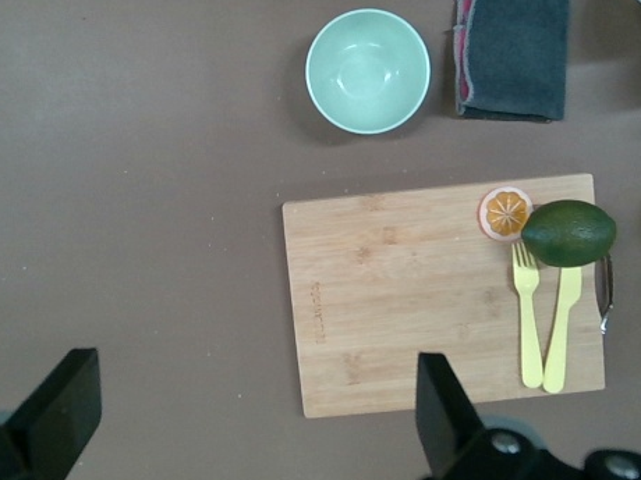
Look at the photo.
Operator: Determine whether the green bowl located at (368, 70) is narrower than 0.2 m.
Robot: yes
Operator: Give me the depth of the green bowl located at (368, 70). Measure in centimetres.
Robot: approx. 55.9 cm
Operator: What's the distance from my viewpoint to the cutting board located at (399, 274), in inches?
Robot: approx. 22.5 in
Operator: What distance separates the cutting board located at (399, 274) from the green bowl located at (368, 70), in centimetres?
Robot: approx. 21.8 cm
